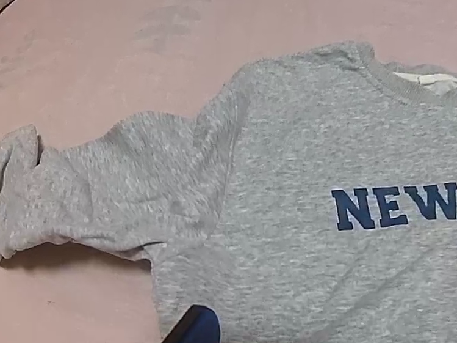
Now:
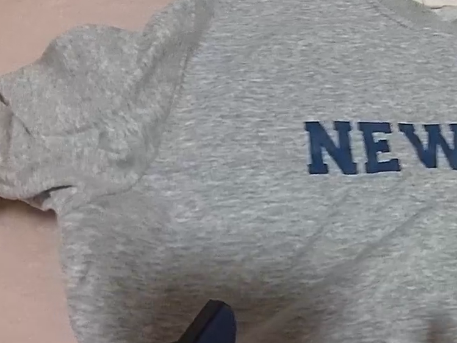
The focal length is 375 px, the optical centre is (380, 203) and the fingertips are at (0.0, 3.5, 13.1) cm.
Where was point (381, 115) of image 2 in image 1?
[390, 181]
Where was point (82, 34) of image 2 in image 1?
[143, 120]
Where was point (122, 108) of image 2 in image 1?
[190, 183]
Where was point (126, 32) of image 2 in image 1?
[179, 118]
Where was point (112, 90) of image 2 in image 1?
[177, 168]
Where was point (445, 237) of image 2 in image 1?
[444, 271]
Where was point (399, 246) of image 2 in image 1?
[409, 279]
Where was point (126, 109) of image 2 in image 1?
[192, 184]
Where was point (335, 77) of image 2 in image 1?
[352, 153]
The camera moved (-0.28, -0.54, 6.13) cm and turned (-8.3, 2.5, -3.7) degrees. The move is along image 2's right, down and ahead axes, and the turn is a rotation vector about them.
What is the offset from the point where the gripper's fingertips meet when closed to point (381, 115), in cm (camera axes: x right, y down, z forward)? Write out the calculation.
In image 1: (390, 181)
Lens distortion: too large to triangulate
Depth ≈ 20.8 cm
Right of the camera = (x − centre x) × depth / focal length = (381 − 380) × 20.8 / 375 = 0.1 cm
Down from the camera = (y − centre y) × depth / focal length = (115 − 203) × 20.8 / 375 = -4.9 cm
From the fingertips = (right, down, depth) − fingertips = (0.1, -4.9, 20.8) − (0.0, 3.5, 13.1) = (0.1, -8.4, 7.7) cm
Between the fingers? no
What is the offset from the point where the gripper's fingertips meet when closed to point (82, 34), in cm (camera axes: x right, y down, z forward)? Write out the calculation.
In image 1: (143, 120)
Lens distortion: too large to triangulate
Depth ≈ 15.4 cm
Right of the camera ≈ -17.8 cm
Down from the camera ≈ -10.1 cm
From the fingertips = (right, down, depth) − fingertips = (-17.8, -10.1, 15.4) − (0.0, 3.5, 13.1) = (-17.8, -13.6, 2.3) cm
Between the fingers? no
